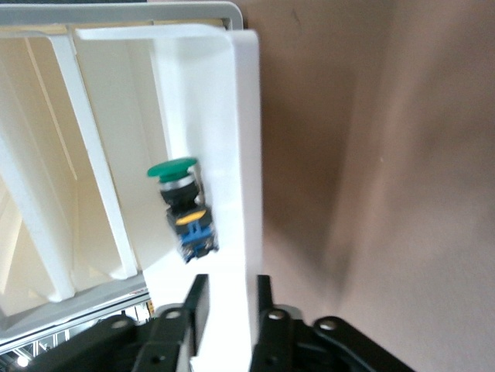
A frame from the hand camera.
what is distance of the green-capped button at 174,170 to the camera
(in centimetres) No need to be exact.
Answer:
It's about 24 cm away.
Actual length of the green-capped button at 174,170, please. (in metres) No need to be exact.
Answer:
0.04 m end to end.
